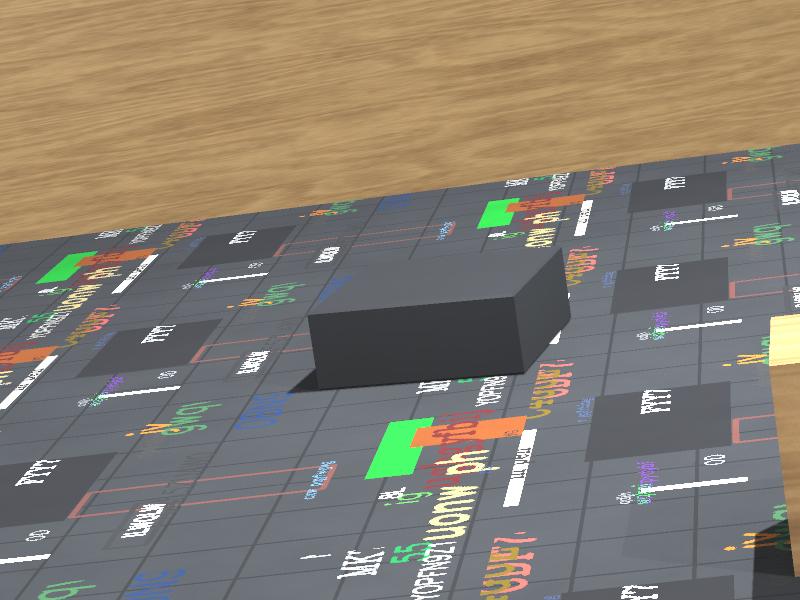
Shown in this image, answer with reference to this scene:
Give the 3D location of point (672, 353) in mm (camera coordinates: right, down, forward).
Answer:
(84, 16, 859)

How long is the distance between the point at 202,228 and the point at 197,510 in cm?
47.4

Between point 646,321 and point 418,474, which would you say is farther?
point 646,321

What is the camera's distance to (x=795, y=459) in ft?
2.039

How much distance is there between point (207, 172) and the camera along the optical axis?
123.60 inches

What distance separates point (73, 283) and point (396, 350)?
0.298 metres

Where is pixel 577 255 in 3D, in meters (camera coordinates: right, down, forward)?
(0.066, -0.017, 1.037)

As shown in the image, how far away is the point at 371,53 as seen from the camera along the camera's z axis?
124.52 inches

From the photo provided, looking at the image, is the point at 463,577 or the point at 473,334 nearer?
the point at 463,577

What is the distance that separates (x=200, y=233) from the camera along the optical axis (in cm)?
121.2

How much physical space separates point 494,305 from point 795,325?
0.704 ft

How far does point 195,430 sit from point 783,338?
0.260 meters

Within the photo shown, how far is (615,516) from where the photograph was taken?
69.5 centimetres

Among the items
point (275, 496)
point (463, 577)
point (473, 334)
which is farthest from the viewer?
point (473, 334)

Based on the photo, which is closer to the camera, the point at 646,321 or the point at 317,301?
the point at 646,321

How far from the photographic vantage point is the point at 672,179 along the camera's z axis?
3.838ft

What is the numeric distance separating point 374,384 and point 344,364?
11 mm

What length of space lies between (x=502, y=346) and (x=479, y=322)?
0.034ft

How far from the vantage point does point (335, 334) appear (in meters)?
0.873

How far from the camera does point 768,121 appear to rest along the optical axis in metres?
3.290

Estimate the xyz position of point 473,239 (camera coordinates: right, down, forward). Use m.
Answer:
(0.029, -0.024, 1.101)

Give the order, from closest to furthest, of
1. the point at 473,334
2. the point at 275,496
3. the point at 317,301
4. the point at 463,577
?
the point at 463,577 < the point at 275,496 < the point at 473,334 < the point at 317,301

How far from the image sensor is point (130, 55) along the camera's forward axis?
3.098 meters
